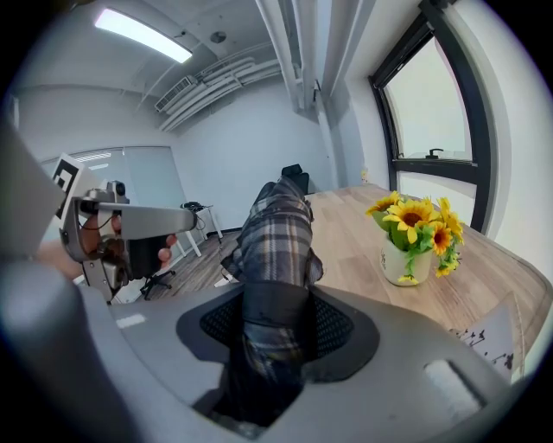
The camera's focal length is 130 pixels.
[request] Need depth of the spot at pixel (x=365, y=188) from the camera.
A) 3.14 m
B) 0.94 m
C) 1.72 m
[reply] B
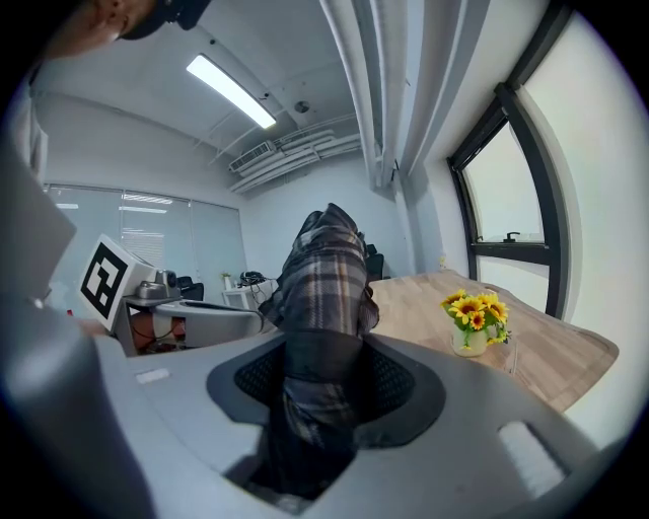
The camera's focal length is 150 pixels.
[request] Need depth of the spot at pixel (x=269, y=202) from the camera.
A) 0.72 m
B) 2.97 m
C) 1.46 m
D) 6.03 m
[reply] B
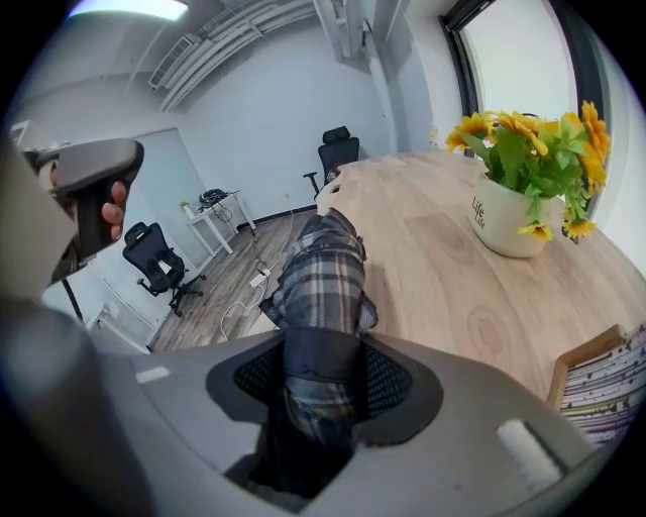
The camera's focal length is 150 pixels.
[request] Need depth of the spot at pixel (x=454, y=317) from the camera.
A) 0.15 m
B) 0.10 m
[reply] B
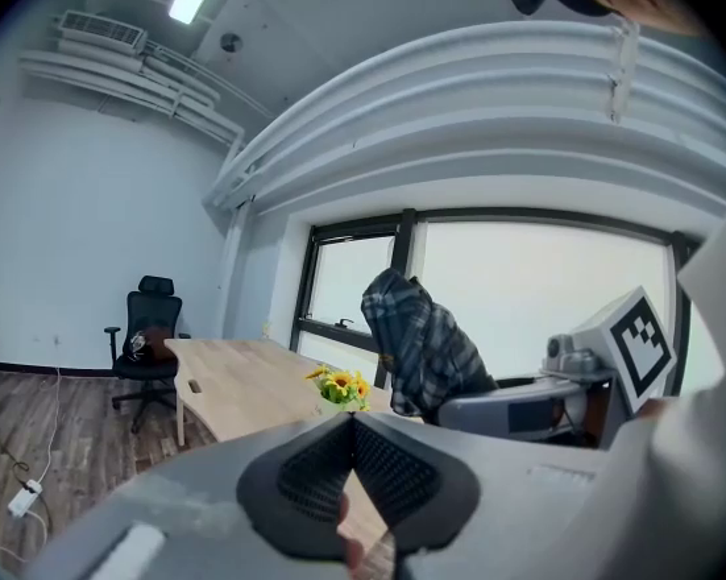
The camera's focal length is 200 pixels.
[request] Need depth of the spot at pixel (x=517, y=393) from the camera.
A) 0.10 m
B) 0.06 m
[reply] A
